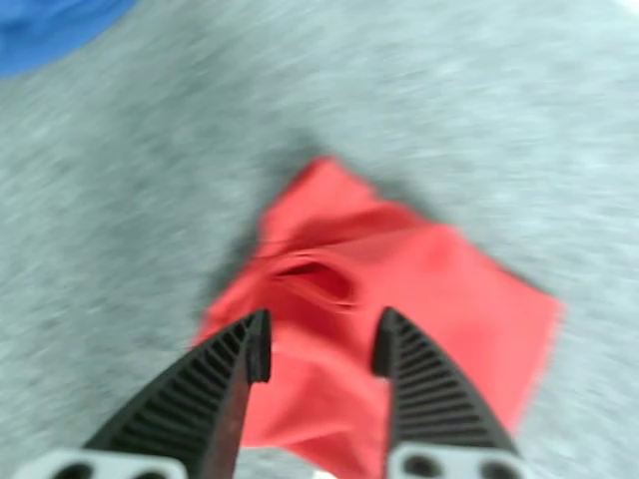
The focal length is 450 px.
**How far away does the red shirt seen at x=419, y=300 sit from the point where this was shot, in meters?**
0.246

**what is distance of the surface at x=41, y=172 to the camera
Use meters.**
0.277

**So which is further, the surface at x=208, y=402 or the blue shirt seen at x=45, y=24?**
blue shirt seen at x=45, y=24

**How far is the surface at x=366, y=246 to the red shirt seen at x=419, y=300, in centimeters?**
4.2

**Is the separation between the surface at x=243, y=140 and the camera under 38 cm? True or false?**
True

